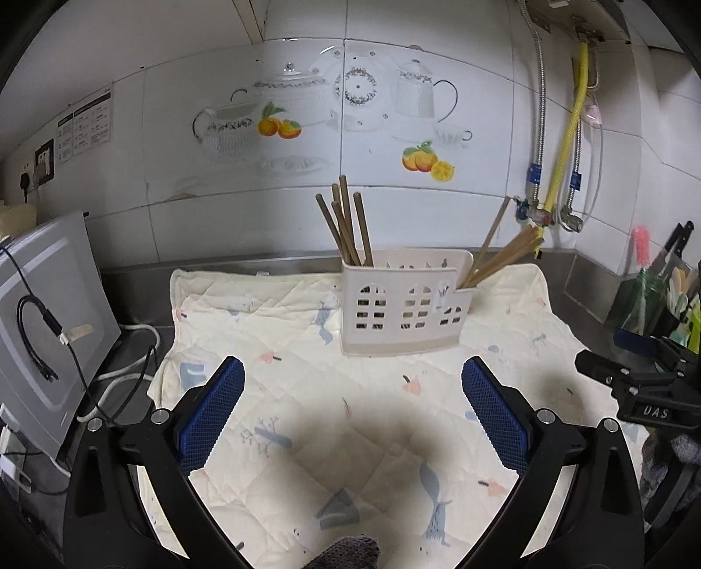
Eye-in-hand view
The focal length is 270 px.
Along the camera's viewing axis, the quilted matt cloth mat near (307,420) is 11.2 in out.
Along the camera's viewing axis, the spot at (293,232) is 16.8 in out.
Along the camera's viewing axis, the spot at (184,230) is 15.2 in out.
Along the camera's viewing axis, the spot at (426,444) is 10.1 in out.
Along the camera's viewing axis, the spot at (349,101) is 13.5 in out.
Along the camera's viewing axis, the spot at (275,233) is 16.6 in out.
